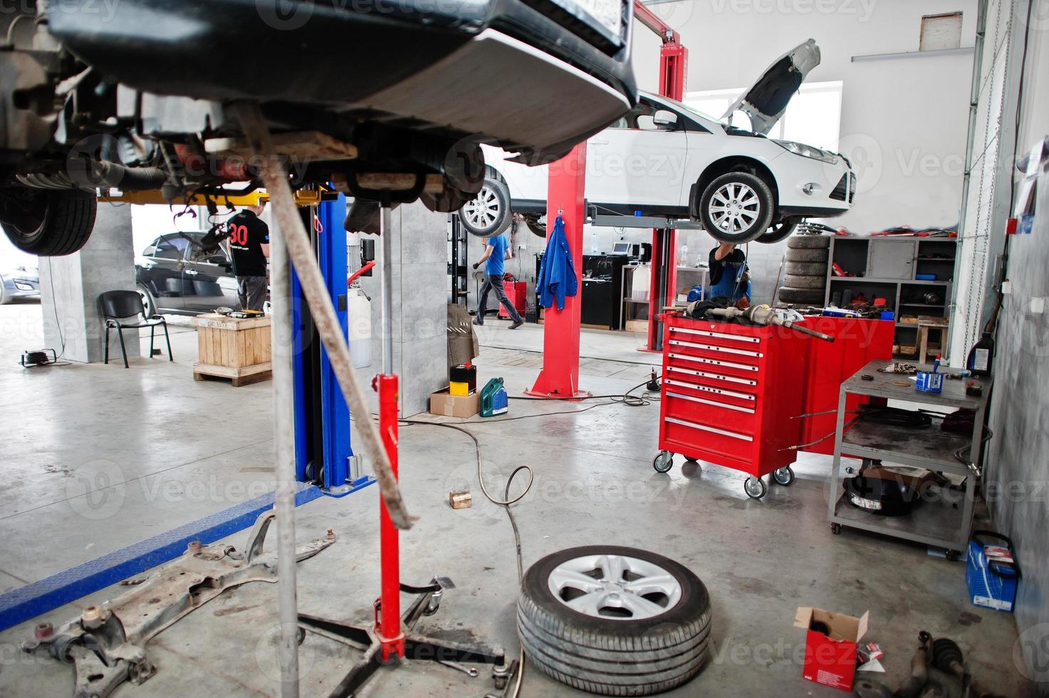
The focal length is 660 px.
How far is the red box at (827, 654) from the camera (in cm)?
212.5
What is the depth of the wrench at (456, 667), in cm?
215.4
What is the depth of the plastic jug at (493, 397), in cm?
541.0
